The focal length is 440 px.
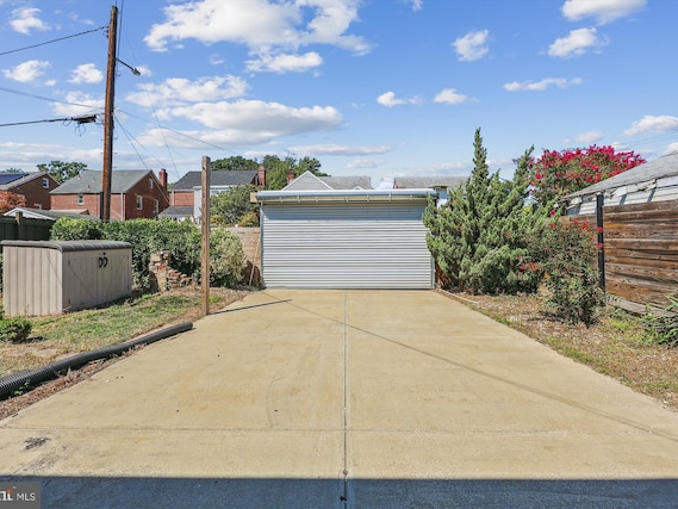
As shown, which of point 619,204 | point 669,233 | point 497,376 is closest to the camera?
point 497,376

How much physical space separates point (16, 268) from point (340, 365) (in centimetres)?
697

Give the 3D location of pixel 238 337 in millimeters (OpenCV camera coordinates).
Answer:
(-1557, 1297, 6889)

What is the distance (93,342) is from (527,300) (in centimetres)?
876

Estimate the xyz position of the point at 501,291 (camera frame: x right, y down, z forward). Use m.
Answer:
(4.15, 0.95, 11.35)

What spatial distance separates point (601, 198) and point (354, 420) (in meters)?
7.16

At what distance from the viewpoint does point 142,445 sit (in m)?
3.30

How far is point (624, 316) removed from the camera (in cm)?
742

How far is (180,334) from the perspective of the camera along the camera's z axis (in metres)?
7.12

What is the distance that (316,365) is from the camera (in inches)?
213

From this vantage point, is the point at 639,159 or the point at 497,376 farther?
the point at 639,159

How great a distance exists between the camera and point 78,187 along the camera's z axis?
135 feet

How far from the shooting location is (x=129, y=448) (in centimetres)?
325

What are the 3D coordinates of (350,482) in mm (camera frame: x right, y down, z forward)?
(75, 1443, 2808)

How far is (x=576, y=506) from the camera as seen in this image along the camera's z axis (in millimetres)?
2543

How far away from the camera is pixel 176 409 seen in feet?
13.1

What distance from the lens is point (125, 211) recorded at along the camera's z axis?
39.3m

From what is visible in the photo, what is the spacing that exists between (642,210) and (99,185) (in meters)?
43.3

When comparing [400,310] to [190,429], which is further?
[400,310]

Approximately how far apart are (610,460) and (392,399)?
1814 millimetres

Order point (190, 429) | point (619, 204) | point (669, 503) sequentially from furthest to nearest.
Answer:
1. point (619, 204)
2. point (190, 429)
3. point (669, 503)

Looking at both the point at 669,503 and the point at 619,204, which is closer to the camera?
the point at 669,503

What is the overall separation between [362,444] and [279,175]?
43.9 meters
